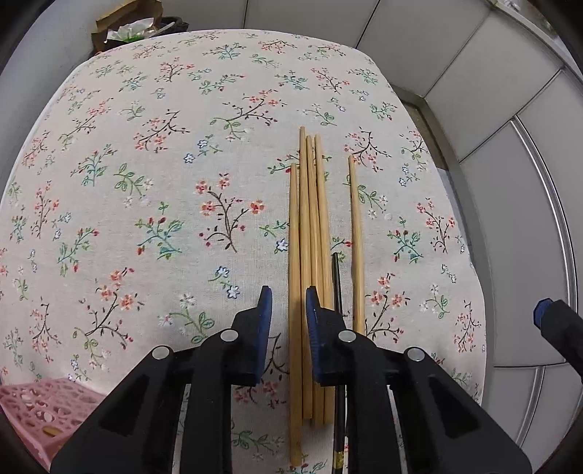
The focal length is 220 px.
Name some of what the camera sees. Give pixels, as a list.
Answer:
- pink basket (39,408)

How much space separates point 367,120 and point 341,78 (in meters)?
0.084

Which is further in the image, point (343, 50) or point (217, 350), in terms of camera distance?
point (343, 50)

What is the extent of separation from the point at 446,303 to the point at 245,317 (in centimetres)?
18.7

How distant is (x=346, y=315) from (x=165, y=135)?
0.213 m

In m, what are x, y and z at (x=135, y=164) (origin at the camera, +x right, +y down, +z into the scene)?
(-0.133, -0.064, 0.150)

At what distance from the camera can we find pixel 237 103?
0.190m

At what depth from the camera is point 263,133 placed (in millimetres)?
185

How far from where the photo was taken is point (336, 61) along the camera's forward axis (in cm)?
25.4

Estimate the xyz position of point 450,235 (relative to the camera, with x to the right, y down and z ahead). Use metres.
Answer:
(0.170, -0.004, 0.196)

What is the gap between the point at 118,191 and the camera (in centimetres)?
14.1

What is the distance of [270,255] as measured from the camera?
0.154 metres

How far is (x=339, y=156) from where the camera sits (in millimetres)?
195

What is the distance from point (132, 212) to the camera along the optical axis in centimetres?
13.9

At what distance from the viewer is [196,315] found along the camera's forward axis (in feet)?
0.429

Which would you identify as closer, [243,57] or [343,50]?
[243,57]

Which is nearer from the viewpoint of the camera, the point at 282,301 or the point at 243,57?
the point at 282,301
